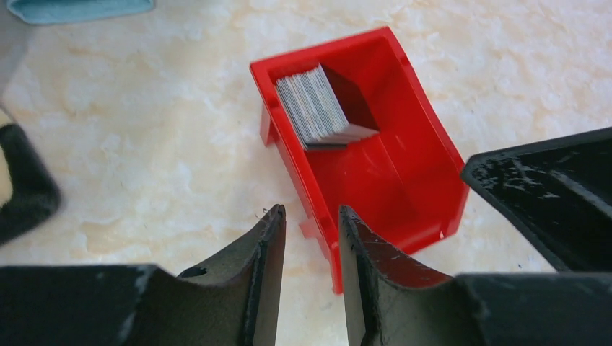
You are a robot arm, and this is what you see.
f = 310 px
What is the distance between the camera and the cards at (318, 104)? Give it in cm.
Looks like 23.5 centimetres.
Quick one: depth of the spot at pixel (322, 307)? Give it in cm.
Somewhere near 26.3 centimetres.
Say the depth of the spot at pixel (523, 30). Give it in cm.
The camera is 38.5 centimetres from the spot at pixel (523, 30).
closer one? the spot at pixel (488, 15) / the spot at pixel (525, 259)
The spot at pixel (525, 259), it seems.
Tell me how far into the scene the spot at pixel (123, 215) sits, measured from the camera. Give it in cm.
25.2 centimetres from the camera.
